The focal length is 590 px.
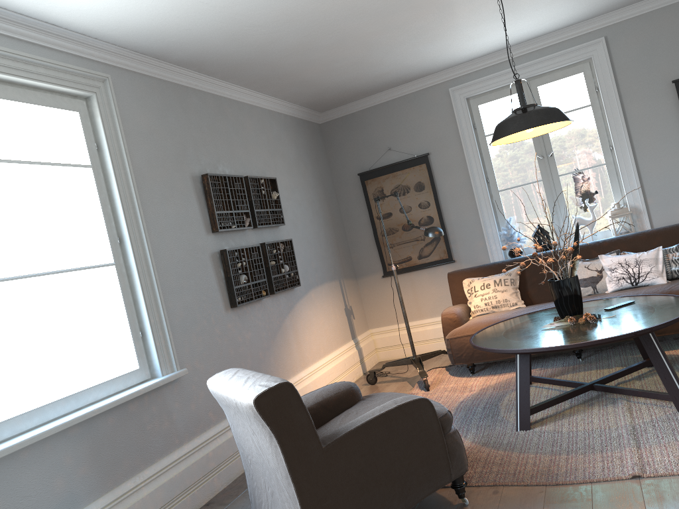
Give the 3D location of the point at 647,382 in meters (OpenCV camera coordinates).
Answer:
(1.89, 0.81, 3.61)

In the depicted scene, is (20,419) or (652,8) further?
(652,8)

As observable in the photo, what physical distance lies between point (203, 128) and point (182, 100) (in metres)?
0.26

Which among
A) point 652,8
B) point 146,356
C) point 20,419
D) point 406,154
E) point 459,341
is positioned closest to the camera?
point 20,419

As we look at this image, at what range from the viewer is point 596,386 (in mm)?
3542

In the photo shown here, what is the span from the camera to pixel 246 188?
15.1 ft

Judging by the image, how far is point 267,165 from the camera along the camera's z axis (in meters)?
5.09

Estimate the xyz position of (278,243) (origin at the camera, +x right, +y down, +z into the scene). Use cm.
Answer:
(-50, -6, 481)

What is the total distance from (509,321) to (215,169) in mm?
2374

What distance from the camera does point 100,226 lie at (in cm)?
341

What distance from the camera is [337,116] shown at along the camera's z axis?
6296mm

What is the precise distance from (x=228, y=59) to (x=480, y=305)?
2.84 meters

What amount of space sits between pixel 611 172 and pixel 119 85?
13.9 feet

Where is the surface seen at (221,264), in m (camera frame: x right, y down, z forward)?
(-0.83, 0.09, 4.14)

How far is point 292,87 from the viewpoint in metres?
5.16

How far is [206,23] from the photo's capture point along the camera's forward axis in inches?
138

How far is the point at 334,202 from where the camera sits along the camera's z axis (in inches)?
247

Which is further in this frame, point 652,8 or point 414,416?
point 652,8

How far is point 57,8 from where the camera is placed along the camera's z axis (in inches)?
115

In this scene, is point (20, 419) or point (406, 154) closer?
point (20, 419)

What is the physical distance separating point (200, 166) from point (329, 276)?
6.59 ft

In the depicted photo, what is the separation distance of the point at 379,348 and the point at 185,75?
3.48 m

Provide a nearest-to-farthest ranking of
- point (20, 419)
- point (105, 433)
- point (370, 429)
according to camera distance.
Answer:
point (370, 429) < point (20, 419) < point (105, 433)
